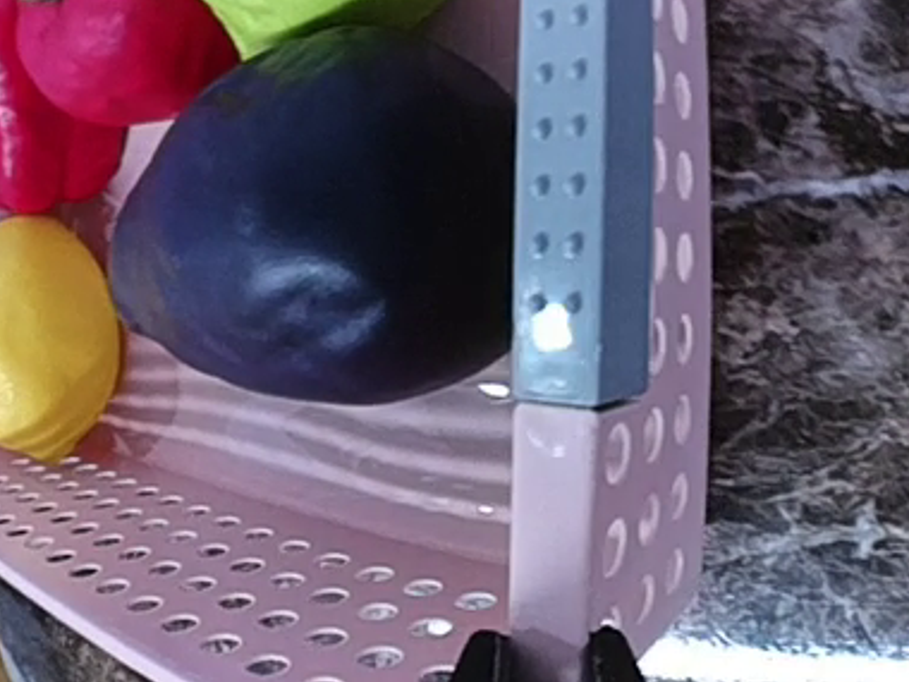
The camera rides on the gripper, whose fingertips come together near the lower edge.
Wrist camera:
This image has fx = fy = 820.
Prompt: Distance, please: fingertips to the pink basket seen at (293, 563). Measure in inches. No need to be exact.
Response: 4 inches

Prompt: Shift needed to aim at the red pepper seen at (123, 44), excluding any forward motion, in inches? No need to be exact.
Response: 4 inches to the left; 2 inches up

